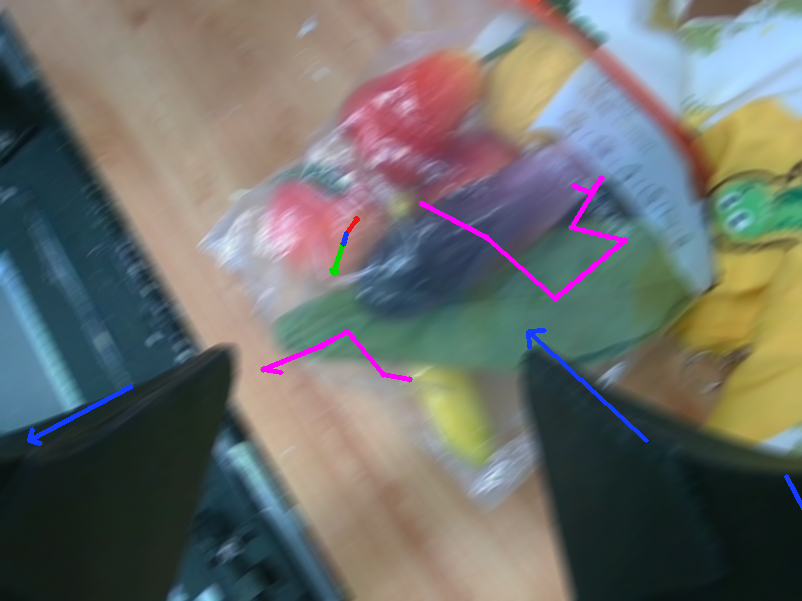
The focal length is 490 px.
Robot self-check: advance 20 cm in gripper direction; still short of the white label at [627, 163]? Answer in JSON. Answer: {"estimate": false}
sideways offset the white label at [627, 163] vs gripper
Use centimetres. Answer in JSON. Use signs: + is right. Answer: {"right_cm": 11.7}
